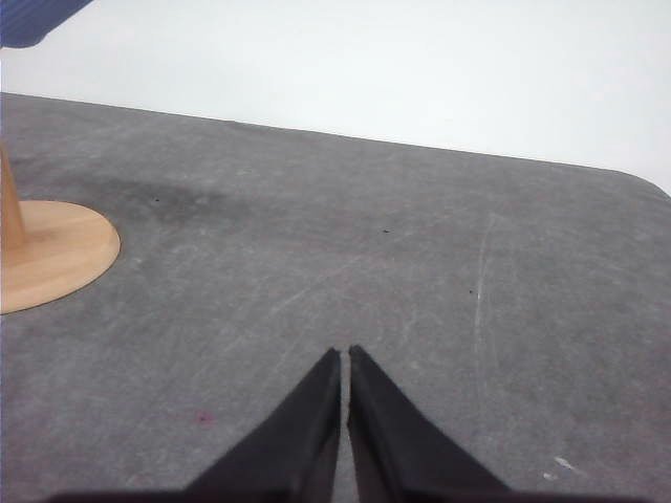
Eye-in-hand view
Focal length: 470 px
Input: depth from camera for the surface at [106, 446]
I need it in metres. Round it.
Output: Roughly 0.23 metres from the viewpoint.
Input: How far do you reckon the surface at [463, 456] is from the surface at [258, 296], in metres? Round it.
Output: Just about 0.29 metres.
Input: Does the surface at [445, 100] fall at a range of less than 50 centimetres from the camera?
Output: No.
